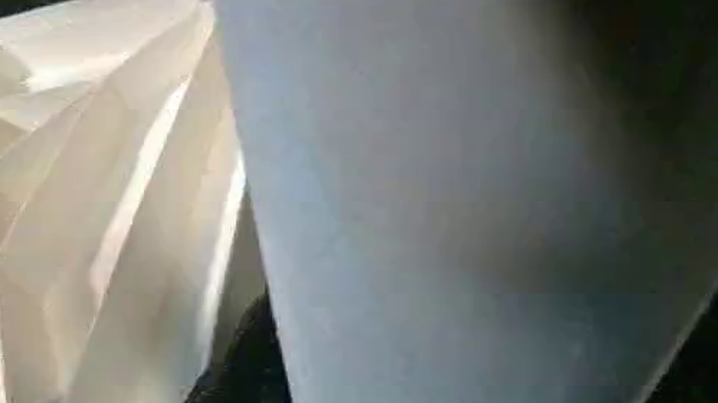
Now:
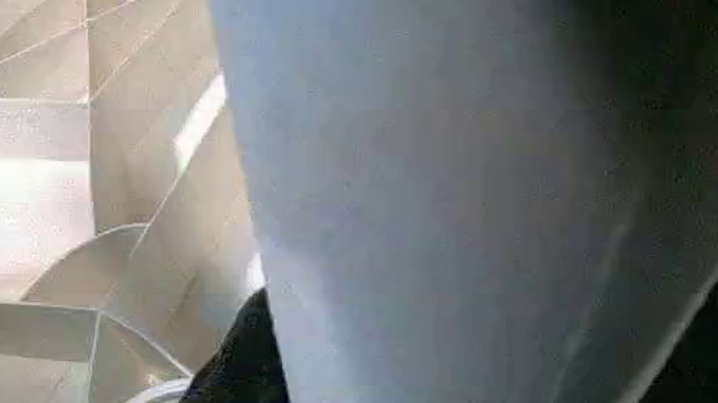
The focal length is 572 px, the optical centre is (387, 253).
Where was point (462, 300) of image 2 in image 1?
out of view
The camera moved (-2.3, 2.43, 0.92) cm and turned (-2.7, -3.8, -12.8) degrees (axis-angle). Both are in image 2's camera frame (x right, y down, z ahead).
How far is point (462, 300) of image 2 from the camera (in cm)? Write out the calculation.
In image 1: out of view, so can't triangulate
Depth ≈ 5.0 cm
